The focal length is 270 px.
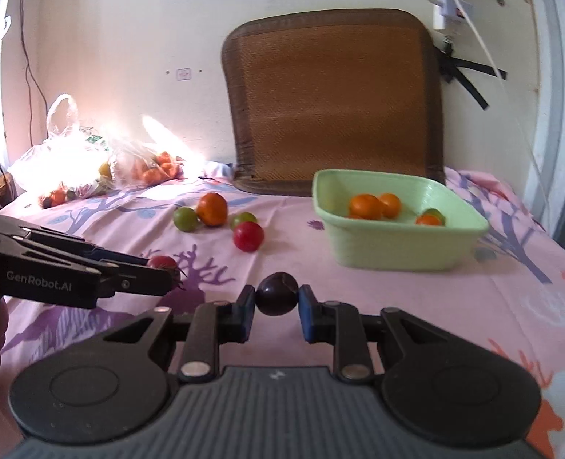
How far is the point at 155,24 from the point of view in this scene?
1.336 feet

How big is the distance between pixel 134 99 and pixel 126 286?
0.552 m

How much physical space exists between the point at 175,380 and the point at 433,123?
19.99 inches

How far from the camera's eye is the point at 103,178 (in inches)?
17.21

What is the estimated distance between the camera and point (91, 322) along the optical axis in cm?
16.8

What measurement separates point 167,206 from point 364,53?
0.406 meters

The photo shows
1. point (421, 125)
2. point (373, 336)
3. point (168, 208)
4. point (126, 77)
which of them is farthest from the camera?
point (126, 77)

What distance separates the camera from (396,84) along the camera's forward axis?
1.271 feet

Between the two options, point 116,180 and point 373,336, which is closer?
point 373,336

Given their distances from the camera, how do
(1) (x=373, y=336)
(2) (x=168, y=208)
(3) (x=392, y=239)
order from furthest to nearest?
1. (2) (x=168, y=208)
2. (3) (x=392, y=239)
3. (1) (x=373, y=336)

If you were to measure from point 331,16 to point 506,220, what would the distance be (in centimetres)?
44.1

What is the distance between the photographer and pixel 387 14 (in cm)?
33.2

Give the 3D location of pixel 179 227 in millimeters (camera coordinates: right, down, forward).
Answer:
(-119, -2, 299)

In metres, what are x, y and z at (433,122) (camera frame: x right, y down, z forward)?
(0.270, -0.188, 0.402)

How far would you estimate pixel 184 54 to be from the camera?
1.437 feet

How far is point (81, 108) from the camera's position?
0.515m

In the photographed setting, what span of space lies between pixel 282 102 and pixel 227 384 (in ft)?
1.555

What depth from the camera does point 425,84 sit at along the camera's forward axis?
1.231 feet

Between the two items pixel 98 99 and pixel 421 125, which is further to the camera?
pixel 98 99

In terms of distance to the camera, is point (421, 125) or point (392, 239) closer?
point (392, 239)

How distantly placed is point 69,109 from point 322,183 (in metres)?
0.497

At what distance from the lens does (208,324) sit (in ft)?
0.259

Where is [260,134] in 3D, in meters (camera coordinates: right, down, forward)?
(-0.040, -0.177, 0.484)
